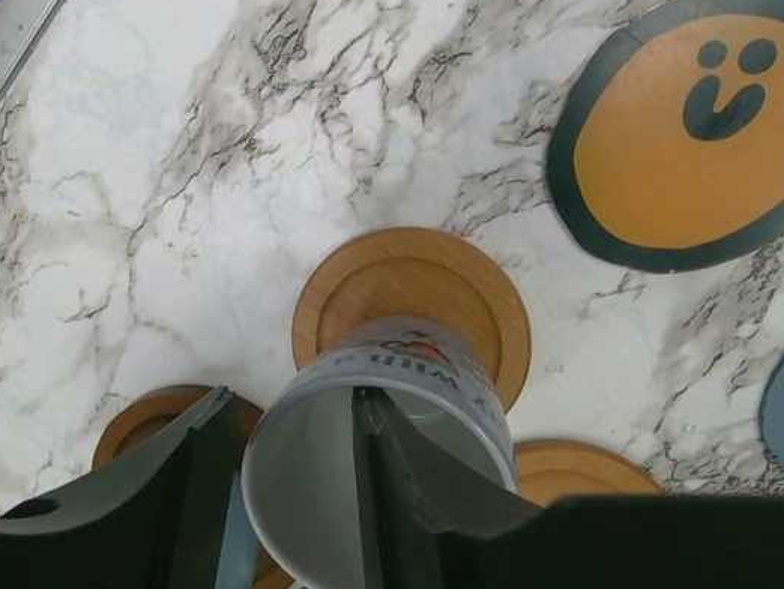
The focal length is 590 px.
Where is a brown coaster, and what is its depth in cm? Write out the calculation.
Location: (404, 271)
Edges: (306, 286), (529, 332)
Size in pixels = √((529 - 306)² + (332 - 286)²) = 228 px
Actual size ≈ 8.5 cm
Distance = focal length · actual size / size in pixels = 590 · 8.5 / 228 = 22.0 cm
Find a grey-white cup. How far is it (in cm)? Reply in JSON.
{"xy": [298, 478], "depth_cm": 16.6}
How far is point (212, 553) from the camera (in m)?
0.118
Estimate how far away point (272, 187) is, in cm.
22.6
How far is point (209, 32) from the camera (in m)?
0.216
